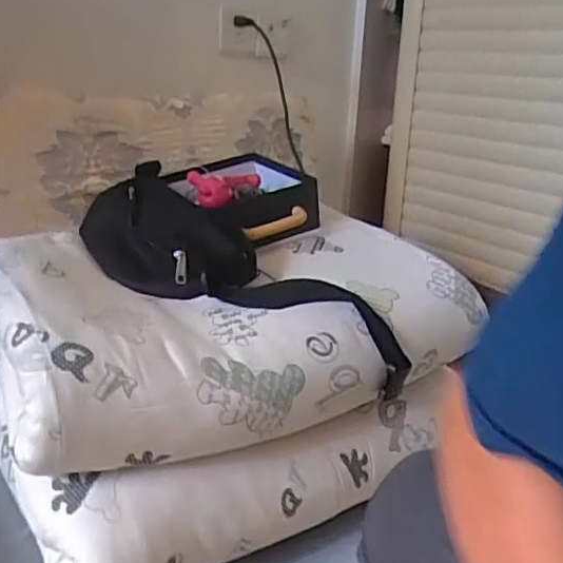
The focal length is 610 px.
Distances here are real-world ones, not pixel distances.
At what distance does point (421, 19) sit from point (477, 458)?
1020 millimetres

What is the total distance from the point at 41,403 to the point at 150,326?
0.480 ft

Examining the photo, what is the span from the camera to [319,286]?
688 mm

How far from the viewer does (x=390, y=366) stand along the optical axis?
666 mm

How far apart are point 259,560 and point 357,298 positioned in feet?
0.96

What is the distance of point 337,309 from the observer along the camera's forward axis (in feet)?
2.23

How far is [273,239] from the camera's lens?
81.0 centimetres

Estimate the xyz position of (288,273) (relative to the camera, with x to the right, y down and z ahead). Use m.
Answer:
(0.008, -0.010, 0.719)

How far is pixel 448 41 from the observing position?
1.17 m

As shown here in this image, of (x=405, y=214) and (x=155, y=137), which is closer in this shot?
(x=155, y=137)

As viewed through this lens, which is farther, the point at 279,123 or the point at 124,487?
the point at 279,123

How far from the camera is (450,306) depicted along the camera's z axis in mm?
743

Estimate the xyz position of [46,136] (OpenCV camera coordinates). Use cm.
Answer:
(-33.5, -20.7, 84.7)

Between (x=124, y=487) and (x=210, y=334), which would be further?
(x=210, y=334)

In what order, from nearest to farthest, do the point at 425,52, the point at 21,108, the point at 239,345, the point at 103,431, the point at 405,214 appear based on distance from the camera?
the point at 103,431
the point at 239,345
the point at 21,108
the point at 425,52
the point at 405,214

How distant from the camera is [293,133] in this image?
1077mm

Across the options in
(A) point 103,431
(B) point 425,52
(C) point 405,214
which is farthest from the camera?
(C) point 405,214

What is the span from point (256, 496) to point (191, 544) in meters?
0.08

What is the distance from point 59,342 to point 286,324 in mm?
239

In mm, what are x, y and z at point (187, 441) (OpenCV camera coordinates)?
(-85, 143, 557)

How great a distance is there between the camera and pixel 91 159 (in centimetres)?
89.4

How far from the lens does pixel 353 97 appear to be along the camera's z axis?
4.194ft

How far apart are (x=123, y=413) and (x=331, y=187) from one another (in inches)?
34.84
